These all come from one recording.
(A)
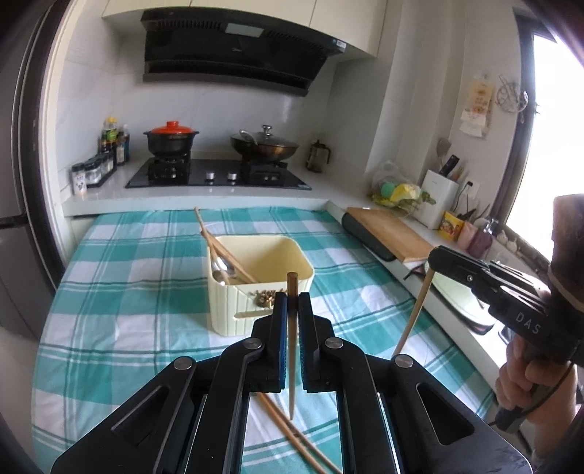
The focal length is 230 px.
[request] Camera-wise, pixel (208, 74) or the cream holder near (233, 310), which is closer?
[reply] cream holder near (233, 310)
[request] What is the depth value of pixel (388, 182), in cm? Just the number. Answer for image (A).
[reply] 91.6
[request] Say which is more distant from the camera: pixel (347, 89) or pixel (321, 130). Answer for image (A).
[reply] pixel (321, 130)
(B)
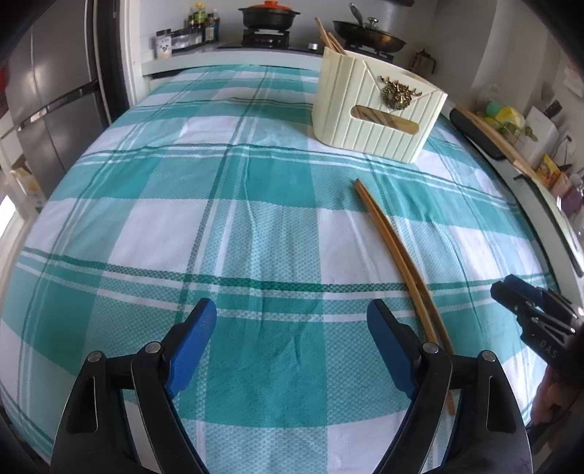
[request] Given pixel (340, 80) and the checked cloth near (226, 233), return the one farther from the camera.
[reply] pixel (340, 80)
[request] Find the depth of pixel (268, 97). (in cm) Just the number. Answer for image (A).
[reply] 107.7
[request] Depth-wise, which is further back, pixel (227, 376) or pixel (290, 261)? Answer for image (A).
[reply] pixel (290, 261)
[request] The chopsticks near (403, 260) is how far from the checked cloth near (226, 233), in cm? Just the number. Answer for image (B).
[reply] 14.8
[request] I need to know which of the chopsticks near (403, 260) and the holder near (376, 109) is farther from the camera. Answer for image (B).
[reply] holder
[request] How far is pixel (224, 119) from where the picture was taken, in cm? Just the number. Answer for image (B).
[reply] 28.9
